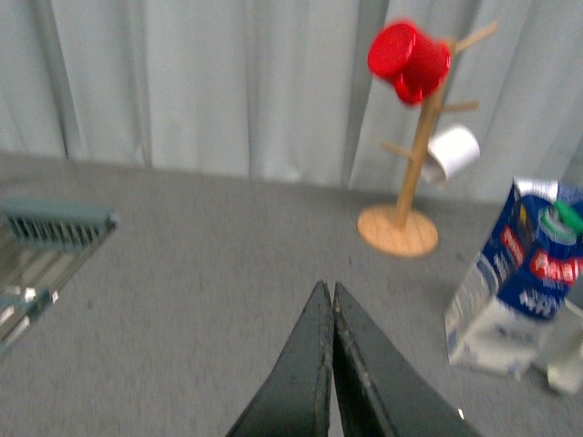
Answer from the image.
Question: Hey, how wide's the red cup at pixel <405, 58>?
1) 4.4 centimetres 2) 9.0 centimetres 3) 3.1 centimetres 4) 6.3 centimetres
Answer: 4) 6.3 centimetres

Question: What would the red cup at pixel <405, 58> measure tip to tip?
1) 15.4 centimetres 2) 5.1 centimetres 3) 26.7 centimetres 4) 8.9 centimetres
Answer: 4) 8.9 centimetres

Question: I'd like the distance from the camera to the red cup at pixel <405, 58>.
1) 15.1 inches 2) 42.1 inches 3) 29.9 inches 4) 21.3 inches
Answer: 1) 15.1 inches

